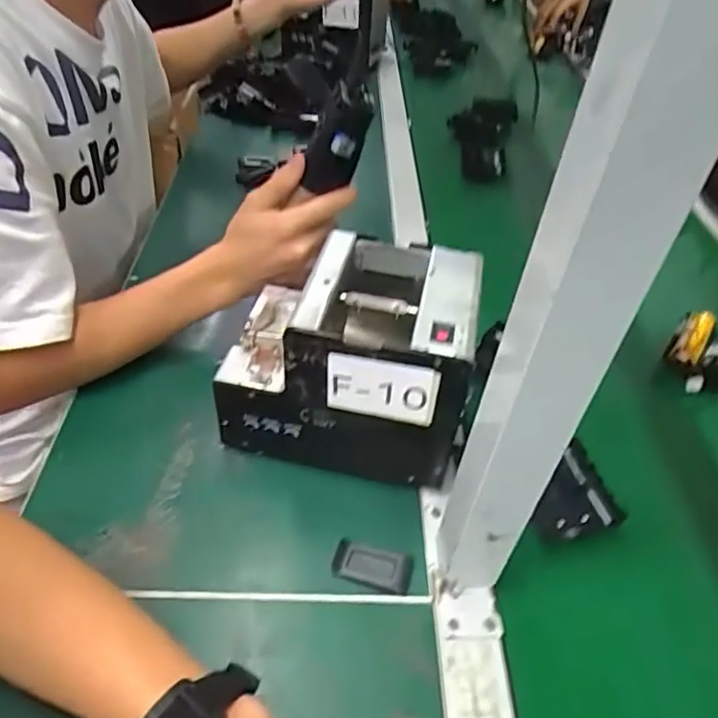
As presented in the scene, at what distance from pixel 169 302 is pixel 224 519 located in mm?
193

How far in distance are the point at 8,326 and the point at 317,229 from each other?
25.7 centimetres

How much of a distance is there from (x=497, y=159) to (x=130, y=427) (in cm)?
65.9

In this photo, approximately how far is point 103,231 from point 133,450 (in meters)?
0.228

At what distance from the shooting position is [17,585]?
0.333 meters

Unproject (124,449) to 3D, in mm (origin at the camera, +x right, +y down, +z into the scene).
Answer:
(-189, 73, 480)

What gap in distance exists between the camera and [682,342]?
1.920 ft

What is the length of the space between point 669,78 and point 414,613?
0.347 m

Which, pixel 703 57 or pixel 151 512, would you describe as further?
pixel 151 512

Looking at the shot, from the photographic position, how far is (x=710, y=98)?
7.28 inches

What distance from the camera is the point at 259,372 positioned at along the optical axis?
44.2 cm

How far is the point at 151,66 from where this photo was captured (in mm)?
750

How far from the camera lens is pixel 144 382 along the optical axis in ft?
1.740

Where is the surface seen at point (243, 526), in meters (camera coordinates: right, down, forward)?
(-0.086, 0.125, 0.443)

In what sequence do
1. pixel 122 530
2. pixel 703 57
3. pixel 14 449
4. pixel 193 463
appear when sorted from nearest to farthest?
pixel 703 57 < pixel 122 530 < pixel 193 463 < pixel 14 449

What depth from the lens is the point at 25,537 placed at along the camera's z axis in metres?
0.356

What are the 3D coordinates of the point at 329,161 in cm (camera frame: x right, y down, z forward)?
(-2.5, -16.8, 50.4)

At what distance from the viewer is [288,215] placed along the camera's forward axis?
515 mm

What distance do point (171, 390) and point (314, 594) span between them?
8.86 inches

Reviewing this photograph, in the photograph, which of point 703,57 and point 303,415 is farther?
point 303,415

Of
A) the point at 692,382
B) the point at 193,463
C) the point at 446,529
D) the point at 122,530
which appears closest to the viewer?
the point at 446,529

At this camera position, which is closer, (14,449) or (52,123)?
(52,123)

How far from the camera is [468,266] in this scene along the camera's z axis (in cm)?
42.8
